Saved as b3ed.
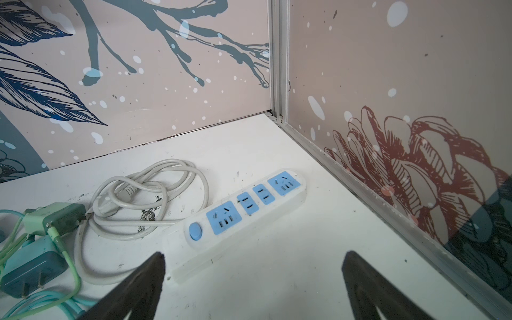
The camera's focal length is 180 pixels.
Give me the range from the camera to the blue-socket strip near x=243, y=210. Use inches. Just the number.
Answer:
9
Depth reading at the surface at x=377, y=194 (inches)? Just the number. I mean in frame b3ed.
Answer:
12
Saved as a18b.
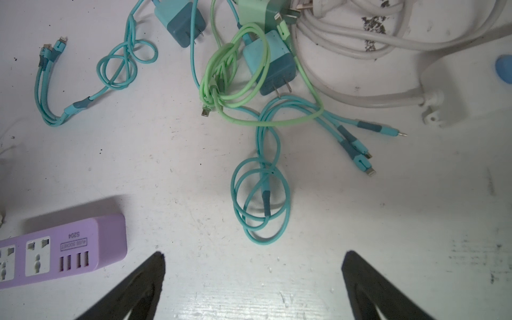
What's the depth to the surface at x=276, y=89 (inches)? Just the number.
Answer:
7
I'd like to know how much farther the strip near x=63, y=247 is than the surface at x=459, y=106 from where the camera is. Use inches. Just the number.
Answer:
2
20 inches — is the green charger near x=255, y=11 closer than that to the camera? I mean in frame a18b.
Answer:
yes
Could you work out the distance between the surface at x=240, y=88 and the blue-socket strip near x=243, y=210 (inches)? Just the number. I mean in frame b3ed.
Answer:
14
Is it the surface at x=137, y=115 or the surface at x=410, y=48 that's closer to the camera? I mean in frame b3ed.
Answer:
surface at x=410, y=48
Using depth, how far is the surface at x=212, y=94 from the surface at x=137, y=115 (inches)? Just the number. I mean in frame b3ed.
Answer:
7
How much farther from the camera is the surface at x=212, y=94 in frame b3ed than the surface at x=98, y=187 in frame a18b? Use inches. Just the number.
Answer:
9
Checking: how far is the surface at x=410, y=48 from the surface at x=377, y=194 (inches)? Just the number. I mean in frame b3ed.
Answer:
8
